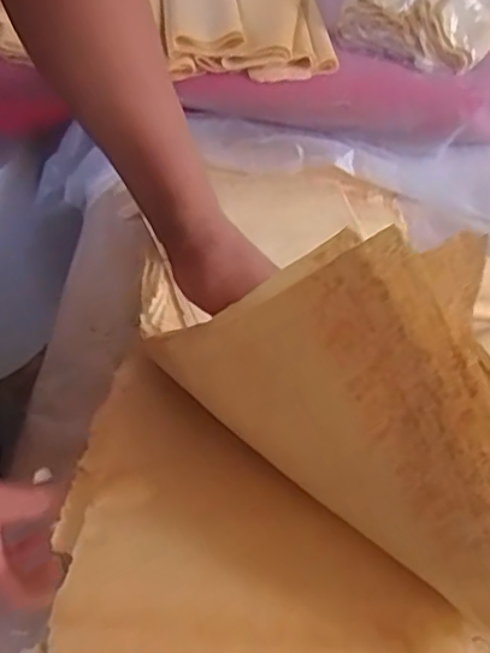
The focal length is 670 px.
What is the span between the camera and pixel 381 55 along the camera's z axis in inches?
38.84

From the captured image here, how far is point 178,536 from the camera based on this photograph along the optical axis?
451 millimetres

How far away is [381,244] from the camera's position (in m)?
0.34

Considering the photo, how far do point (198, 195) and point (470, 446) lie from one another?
0.784 ft

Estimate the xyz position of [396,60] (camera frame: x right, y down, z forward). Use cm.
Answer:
(21.6, -37.5, 98.4)

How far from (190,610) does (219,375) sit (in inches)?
5.98

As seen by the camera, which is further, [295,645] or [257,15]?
[257,15]

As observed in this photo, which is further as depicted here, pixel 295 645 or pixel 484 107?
pixel 484 107

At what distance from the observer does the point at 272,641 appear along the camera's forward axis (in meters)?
0.40

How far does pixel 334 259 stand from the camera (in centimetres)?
35.4

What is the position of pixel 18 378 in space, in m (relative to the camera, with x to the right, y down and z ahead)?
(-0.235, 0.055, 0.713)

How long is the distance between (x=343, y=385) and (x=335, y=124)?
0.65 meters

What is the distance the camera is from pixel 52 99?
3.298 feet

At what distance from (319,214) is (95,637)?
64.9 centimetres

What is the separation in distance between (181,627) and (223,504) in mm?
98

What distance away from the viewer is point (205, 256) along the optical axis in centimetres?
45.5

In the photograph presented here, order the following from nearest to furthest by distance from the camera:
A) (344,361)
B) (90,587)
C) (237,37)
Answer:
(344,361) < (90,587) < (237,37)

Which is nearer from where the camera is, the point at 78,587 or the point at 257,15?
the point at 78,587

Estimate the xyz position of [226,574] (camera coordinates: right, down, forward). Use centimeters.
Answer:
(-1.2, 16.4, 43.5)

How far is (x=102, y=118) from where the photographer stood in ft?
1.49

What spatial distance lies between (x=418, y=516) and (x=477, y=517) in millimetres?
40

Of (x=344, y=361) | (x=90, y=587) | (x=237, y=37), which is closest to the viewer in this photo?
(x=344, y=361)

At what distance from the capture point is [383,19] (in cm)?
96.1
